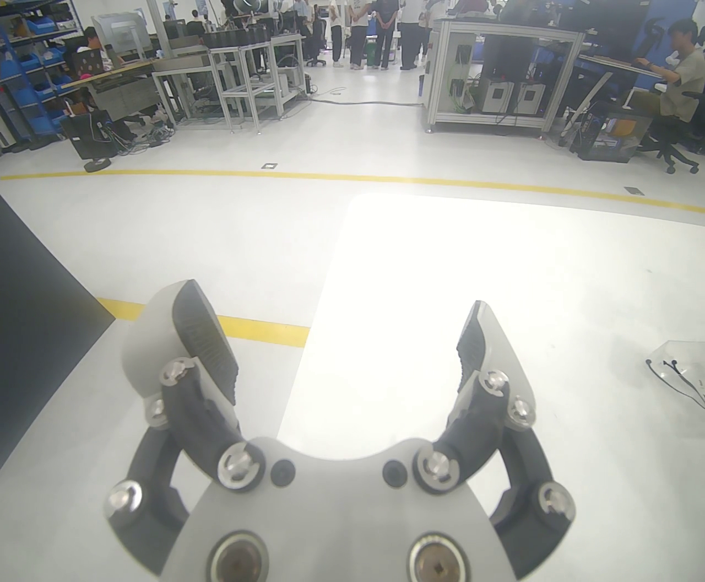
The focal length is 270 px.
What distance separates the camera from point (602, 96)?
218.5 centimetres

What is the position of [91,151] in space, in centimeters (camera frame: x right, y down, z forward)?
(-278.8, -155.4, 271.3)

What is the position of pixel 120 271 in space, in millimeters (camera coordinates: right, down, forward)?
(-1293, -119, 1482)

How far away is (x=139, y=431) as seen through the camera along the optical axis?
3.010ft

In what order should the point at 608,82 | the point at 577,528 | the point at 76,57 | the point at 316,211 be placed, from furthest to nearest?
the point at 76,57, the point at 608,82, the point at 316,211, the point at 577,528

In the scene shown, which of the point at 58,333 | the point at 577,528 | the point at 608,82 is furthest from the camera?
the point at 608,82

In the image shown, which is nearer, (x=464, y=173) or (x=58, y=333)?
(x=58, y=333)

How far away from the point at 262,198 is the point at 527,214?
182.7 centimetres

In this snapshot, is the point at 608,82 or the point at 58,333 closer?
the point at 58,333

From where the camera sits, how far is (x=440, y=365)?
300mm

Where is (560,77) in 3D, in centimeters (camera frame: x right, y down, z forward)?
(203.5, -199.5, 222.7)

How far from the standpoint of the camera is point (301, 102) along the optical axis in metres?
3.924

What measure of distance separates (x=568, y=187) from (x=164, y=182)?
3329mm

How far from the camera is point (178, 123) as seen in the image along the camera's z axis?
3528mm

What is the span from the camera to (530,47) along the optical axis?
2.285m

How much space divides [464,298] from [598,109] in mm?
3145

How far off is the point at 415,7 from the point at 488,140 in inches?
147.83

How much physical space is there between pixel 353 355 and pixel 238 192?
6.889 feet

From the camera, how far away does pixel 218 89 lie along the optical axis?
8.963 feet

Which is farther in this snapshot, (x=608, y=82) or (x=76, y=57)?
(x=76, y=57)

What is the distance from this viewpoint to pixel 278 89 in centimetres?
313.2

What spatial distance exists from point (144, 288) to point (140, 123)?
11.015 ft

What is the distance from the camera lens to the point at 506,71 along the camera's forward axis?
2494mm
